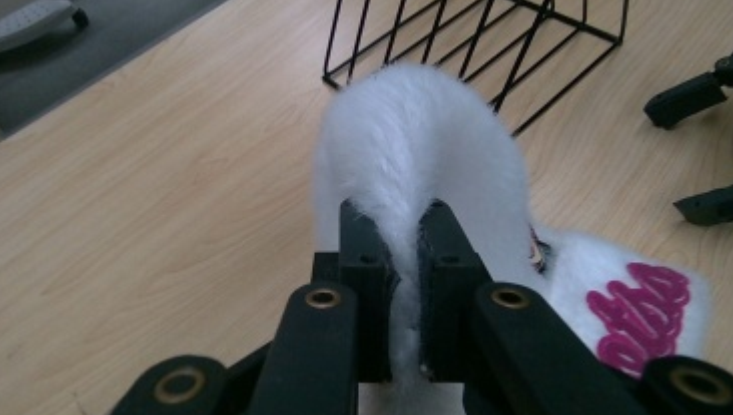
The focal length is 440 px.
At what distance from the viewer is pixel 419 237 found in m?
0.094

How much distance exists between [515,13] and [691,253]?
0.251 meters

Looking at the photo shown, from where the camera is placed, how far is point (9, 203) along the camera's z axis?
13.31 inches

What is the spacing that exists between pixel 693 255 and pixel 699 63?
17.3 centimetres

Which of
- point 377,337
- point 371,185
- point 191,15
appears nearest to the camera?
point 377,337

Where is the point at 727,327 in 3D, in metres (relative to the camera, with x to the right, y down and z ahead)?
(0.192, 0.064, 0.239)

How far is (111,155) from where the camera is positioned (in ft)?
1.165

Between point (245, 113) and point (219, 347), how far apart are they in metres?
0.197

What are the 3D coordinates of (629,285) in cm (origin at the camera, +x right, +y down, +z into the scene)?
(14.8, 4.4, 25.0)

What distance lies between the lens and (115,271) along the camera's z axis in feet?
0.962

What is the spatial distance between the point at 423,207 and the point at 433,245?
1.9cm

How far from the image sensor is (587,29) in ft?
1.223

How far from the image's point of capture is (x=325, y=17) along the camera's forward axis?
0.428 metres

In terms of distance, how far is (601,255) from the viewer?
26.6 centimetres

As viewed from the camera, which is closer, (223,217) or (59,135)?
(223,217)

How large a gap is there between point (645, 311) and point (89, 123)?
1.456 ft

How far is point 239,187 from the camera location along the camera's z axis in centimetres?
32.2

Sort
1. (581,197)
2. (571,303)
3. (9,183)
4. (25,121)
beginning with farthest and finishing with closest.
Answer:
(25,121) > (9,183) > (581,197) > (571,303)

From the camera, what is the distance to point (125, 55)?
1.435 meters

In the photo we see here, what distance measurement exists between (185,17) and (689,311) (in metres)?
1.693

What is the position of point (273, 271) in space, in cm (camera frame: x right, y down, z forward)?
(-6.1, 4.2, 28.1)

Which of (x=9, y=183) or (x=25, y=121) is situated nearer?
(x=9, y=183)

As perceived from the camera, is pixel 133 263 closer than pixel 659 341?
No
